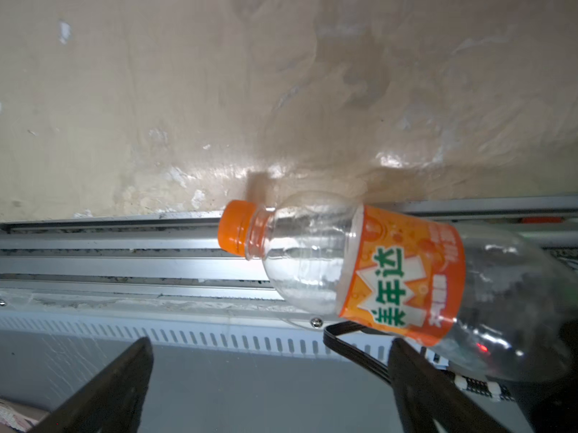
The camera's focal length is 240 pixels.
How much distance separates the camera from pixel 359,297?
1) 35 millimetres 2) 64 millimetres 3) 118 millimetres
3
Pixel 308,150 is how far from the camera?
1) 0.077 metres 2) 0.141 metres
2
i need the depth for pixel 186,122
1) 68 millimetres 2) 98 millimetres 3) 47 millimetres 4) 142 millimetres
4
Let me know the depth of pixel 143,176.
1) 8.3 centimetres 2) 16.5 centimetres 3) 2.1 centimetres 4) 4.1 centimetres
2
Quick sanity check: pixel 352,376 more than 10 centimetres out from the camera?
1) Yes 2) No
1
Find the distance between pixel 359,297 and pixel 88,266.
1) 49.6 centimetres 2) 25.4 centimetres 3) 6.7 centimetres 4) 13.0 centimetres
2
